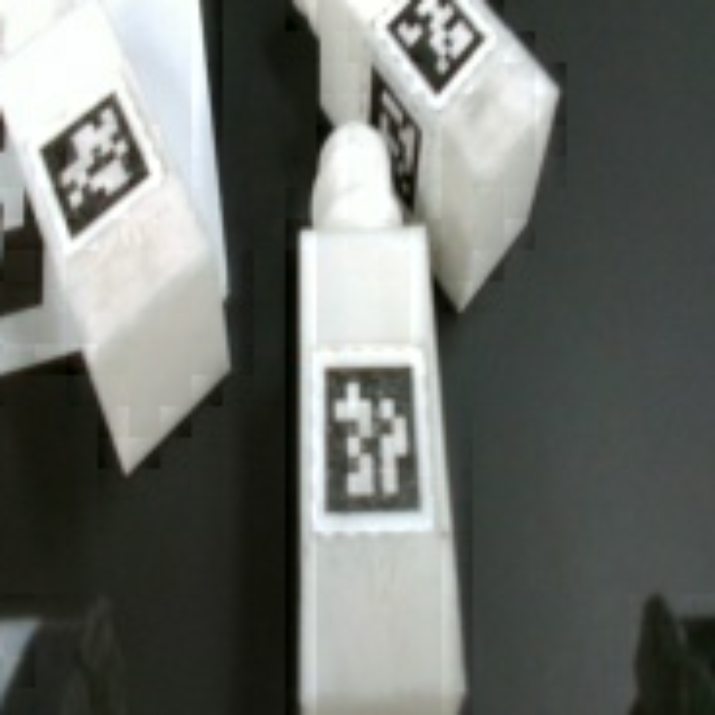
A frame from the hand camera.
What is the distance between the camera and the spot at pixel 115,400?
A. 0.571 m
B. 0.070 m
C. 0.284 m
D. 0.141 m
D
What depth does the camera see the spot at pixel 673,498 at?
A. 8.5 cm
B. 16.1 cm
B
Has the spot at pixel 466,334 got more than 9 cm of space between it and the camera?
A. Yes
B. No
A
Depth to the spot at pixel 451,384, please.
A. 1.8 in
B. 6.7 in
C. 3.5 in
B
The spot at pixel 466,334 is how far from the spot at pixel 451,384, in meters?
0.011 m
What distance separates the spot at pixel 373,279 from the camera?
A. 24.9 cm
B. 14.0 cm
B
